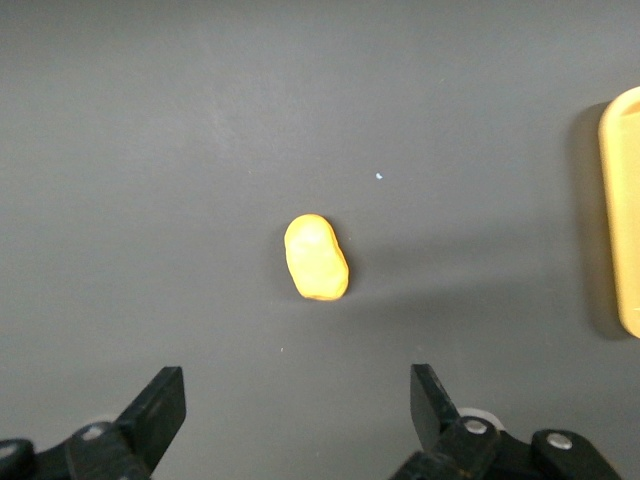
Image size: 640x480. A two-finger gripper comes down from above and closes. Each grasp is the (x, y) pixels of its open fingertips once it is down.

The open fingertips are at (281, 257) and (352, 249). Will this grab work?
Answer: Yes

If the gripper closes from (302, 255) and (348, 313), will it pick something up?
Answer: No

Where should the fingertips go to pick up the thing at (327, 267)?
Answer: [[283, 267], [350, 244]]

